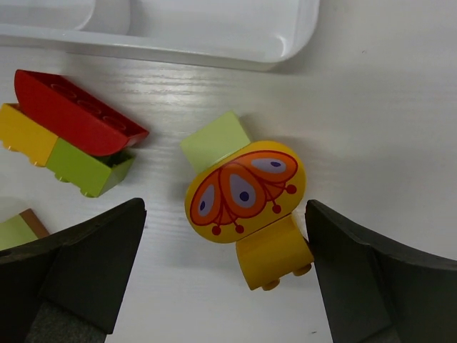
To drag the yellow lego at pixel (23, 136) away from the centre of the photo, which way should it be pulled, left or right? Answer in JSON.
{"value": "left"}
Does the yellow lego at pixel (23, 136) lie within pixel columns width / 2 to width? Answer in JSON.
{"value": "no"}
